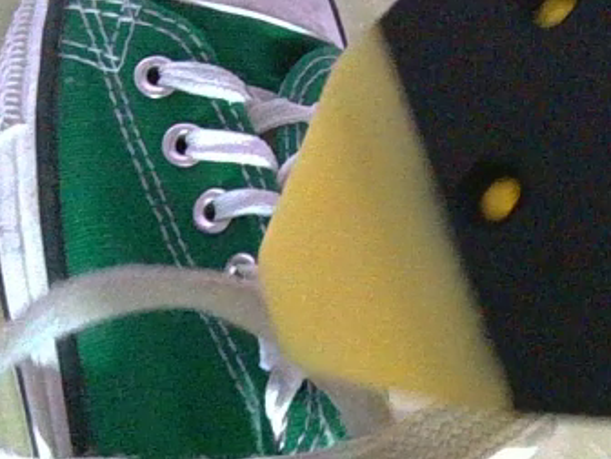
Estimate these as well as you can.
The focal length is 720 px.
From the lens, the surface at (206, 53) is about 16.6 cm away.
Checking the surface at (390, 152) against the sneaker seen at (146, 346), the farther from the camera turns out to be the sneaker seen at (146, 346).
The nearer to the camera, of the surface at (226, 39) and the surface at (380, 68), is the surface at (380, 68).
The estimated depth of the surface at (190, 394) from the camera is 13.4 cm.
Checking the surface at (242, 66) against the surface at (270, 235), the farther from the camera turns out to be the surface at (242, 66).
